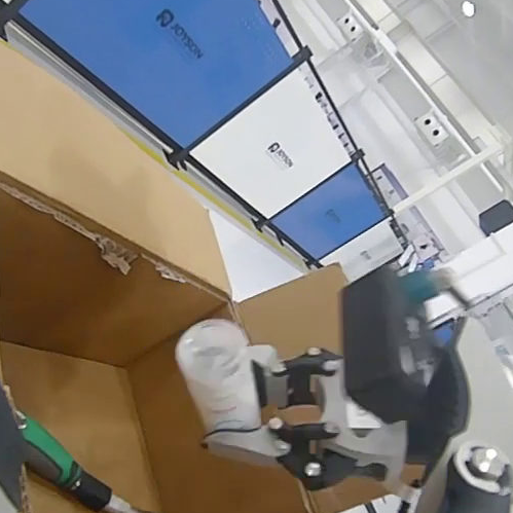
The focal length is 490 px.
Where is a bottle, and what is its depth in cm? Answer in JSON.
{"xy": [233, 408], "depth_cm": 32.1}
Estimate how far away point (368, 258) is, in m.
5.595
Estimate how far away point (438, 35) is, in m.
6.434
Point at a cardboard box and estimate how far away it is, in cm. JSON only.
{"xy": [78, 257], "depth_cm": 38.1}
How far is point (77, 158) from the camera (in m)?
0.372
